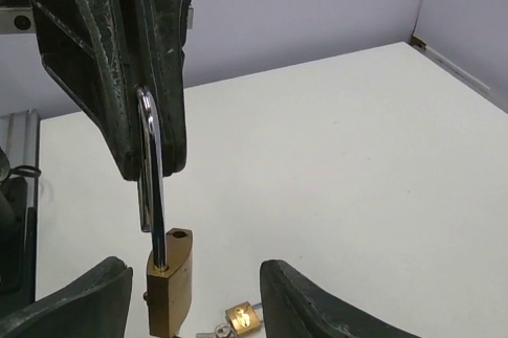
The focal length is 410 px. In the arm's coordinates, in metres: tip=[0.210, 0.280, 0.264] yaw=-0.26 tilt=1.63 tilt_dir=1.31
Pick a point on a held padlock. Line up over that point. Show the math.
Held padlock: pixel (168, 296)
Spot straight below the gripper: (194, 265)
Error right in the picture ~ -0.007 m
Error up in the picture ~ -0.019 m
Picture right, in the arm's axes = (cos(yaw), sin(yaw)) = (cos(-0.26), sin(-0.26)) = (0.966, -0.257)
Picture up, in the arm's axes = (-sin(yaw), cos(yaw)) = (0.257, 0.966)
Move = error right * picture right + error up * picture up = -0.007 * (0.966, -0.257) + (-0.019) * (0.257, 0.966) = (-0.012, -0.017) m
Goal = tip + move = (0.210, 0.280) + (-0.012, -0.017) = (0.198, 0.263) m
Length of the move = sqrt((-0.012)**2 + (-0.017)**2) = 0.021 m
Lined up before the move (within 0.02 m)? 0.021 >= 0.02, so no
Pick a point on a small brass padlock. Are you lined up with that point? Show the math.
Small brass padlock: pixel (241, 317)
Spot straight below the gripper: (194, 265)
Error right in the picture ~ 0.019 m
Error up in the picture ~ 0.119 m, after correcting for the viewing angle (in raw pixels, the point is below the landing spot)
Picture right, in the arm's axes = (cos(yaw), sin(yaw)) = (cos(-0.26), sin(-0.26)) = (0.966, -0.257)
Picture up, in the arm's axes = (-sin(yaw), cos(yaw)) = (0.257, 0.966)
Move = error right * picture right + error up * picture up = 0.019 * (0.966, -0.257) + 0.119 * (0.257, 0.966) = (0.049, 0.110) m
Goal = tip + move = (0.210, 0.280) + (0.049, 0.110) = (0.259, 0.390) m
Length of the move = sqrt(0.049**2 + 0.110**2) = 0.120 m
Lined up (within 0.02 m)? 0.120 >= 0.02, so no
